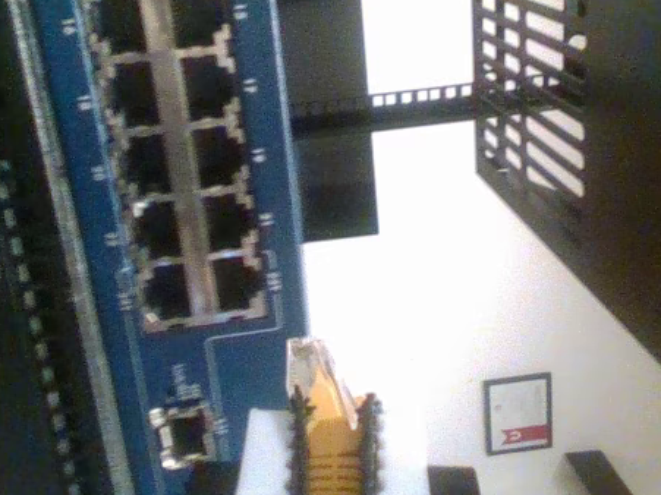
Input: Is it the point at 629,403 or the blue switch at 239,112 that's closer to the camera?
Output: blue switch at 239,112
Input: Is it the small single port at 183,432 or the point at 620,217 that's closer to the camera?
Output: small single port at 183,432
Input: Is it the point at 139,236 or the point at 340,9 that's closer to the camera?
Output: point at 139,236
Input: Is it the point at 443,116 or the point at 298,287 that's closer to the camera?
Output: point at 298,287
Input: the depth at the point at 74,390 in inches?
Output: 7.2
